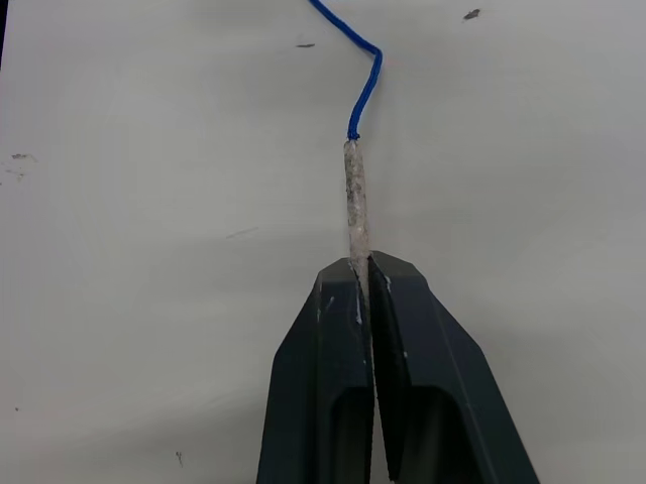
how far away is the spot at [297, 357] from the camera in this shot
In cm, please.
It's 6.7 cm away.

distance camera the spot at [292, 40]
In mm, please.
It's about 136 mm away.

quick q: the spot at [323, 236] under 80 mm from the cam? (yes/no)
No

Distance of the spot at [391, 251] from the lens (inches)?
Looks like 4.1 in.

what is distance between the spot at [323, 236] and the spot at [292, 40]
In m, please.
About 0.074 m, straight-line.

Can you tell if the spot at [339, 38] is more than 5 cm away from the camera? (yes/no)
Yes

